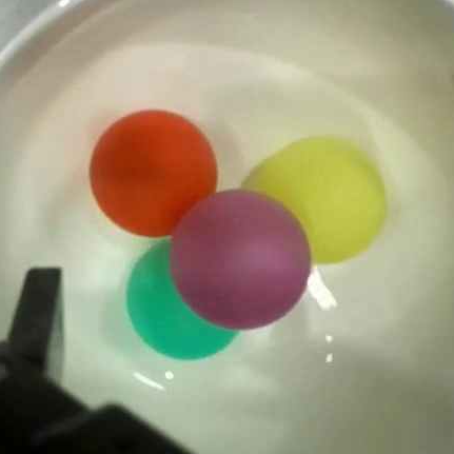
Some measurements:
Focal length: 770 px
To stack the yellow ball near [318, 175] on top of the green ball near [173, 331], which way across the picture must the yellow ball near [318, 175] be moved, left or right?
Left.

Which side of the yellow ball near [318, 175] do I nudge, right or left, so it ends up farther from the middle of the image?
Left.

